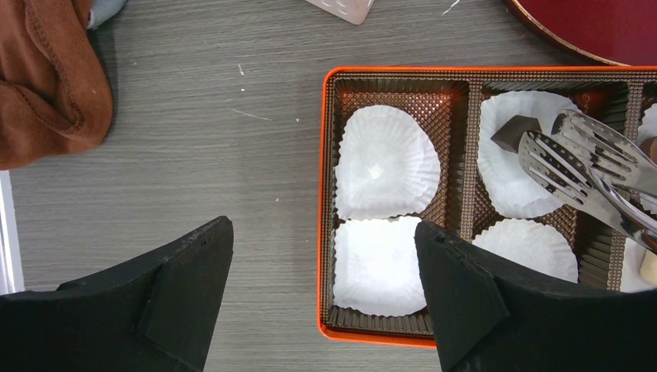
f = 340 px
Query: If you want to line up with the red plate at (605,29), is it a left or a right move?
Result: Right.
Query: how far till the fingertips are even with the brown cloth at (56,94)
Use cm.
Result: ~17.7 centimeters.
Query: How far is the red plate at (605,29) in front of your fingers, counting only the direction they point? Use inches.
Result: ~7.0 inches.
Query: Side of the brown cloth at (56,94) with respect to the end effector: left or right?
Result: Left.
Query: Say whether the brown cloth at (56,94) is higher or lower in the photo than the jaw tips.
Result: Higher.
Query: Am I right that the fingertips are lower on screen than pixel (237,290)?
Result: No.
